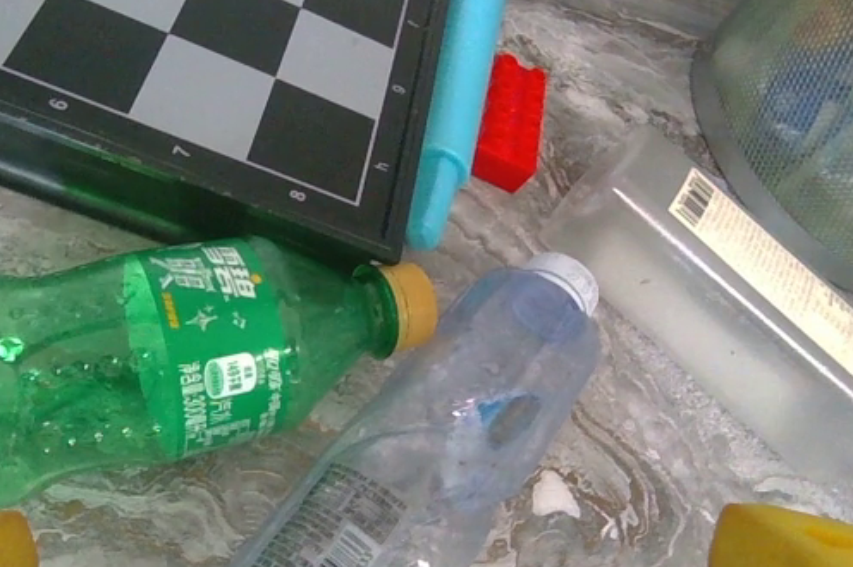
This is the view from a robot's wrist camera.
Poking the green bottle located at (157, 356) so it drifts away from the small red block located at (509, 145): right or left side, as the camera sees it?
Right.
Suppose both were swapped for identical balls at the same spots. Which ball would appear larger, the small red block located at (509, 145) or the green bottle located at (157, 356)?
The green bottle.
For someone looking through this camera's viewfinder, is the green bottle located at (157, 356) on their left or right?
Left.
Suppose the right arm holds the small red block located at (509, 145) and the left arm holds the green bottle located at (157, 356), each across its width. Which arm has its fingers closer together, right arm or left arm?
Right arm.
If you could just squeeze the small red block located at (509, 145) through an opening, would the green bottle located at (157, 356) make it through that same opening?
No.
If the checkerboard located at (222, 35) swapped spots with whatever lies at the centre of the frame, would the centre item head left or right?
Left.
